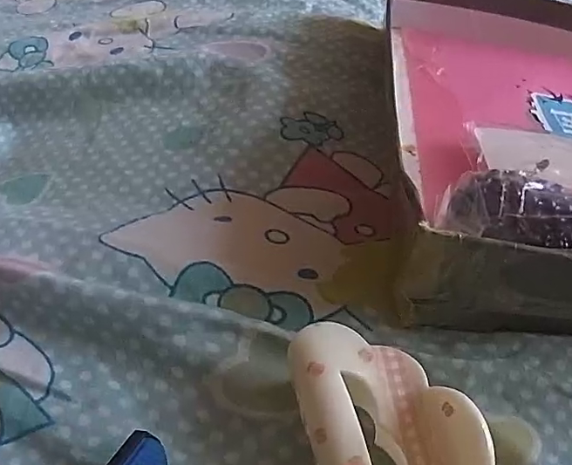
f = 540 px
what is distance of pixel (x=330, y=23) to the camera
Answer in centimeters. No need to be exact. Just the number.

30

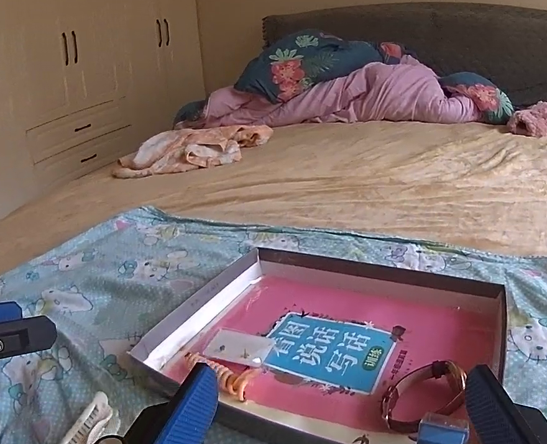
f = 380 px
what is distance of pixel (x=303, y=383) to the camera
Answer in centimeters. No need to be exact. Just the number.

31

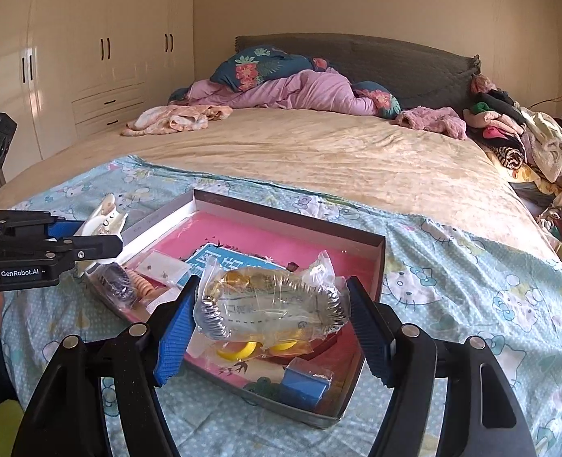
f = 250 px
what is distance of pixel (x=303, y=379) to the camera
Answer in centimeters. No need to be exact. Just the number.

14

